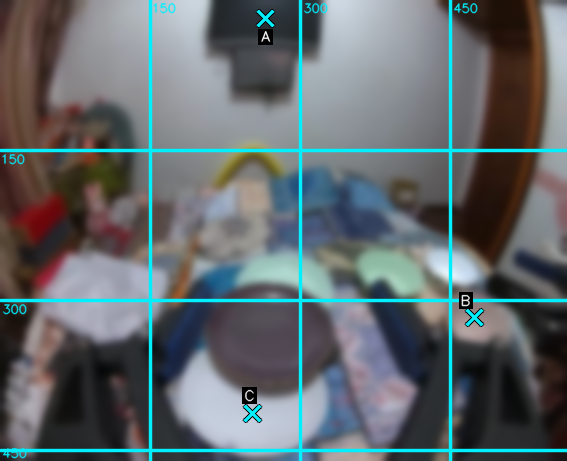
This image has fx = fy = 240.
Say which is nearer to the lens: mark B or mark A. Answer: Mark B
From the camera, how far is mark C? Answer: 0.242 m
